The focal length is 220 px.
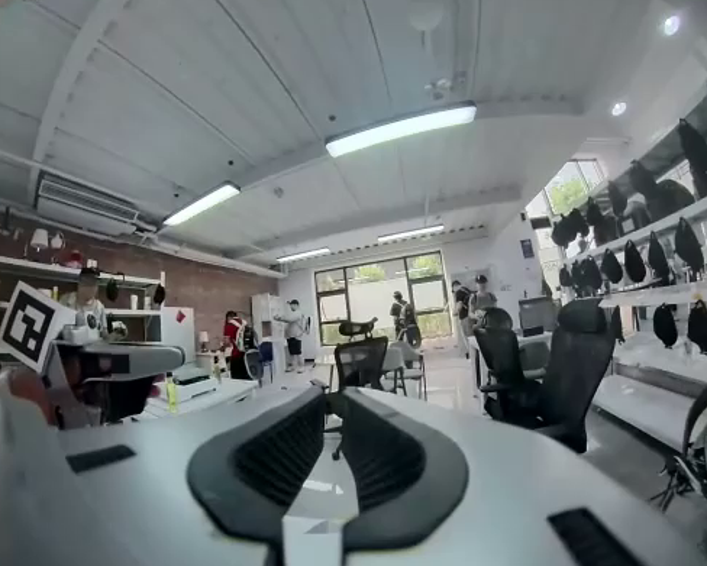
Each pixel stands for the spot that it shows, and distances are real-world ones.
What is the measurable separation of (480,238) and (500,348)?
13.079ft

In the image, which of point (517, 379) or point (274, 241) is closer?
point (517, 379)

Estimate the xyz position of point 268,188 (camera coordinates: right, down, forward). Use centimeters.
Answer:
(-105.0, -118.8, 249.4)

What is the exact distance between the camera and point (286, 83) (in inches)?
48.19

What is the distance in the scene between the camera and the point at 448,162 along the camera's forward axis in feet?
7.85

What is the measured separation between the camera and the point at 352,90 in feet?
4.52

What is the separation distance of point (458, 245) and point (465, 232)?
0.34 meters

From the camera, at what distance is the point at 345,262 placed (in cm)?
478.1

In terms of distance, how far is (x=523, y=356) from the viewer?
1635 mm

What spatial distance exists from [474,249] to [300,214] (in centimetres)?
369.4

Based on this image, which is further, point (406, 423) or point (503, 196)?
point (503, 196)

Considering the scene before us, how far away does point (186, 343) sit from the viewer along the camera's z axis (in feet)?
8.68

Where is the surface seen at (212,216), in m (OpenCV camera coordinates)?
(-2.107, -1.009, 2.827)

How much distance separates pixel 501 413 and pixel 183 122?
10.536 ft

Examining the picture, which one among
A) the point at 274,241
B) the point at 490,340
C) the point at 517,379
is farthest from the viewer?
the point at 274,241

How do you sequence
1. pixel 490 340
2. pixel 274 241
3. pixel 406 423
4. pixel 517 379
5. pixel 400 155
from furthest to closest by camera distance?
pixel 274 241
pixel 400 155
pixel 490 340
pixel 517 379
pixel 406 423

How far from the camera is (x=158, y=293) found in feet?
7.51

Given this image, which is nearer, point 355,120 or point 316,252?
point 355,120

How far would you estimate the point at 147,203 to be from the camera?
2.09 m

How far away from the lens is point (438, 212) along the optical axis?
3357 mm

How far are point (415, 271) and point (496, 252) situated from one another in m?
1.89

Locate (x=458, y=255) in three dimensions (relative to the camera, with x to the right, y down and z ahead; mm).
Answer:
(2293, -596, 4543)

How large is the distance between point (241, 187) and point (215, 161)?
15.46 inches
